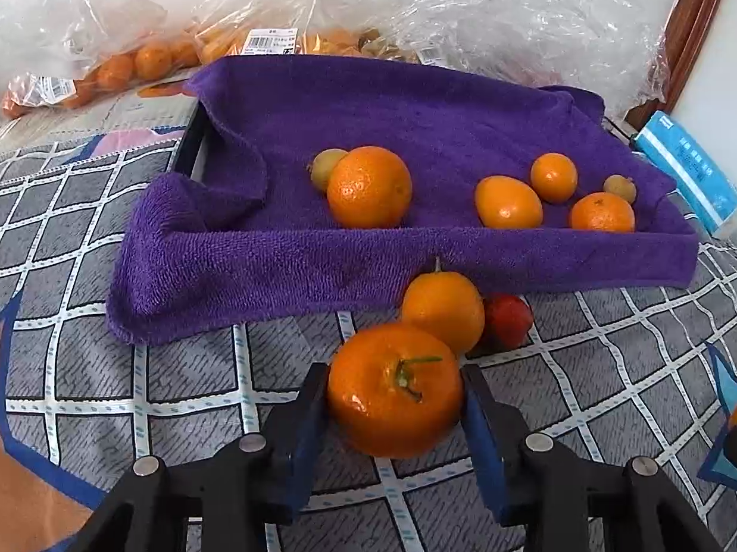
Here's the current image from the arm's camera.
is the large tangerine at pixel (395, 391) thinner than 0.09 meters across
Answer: Yes
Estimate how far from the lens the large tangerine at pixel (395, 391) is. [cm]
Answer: 9.3 centimeters
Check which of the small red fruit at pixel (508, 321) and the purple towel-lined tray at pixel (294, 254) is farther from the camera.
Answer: The small red fruit
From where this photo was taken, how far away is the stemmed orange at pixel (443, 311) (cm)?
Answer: 12.5 centimeters
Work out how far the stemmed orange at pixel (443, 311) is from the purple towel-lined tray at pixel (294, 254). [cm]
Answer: 5.4 centimeters
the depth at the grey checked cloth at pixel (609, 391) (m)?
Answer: 0.144 meters
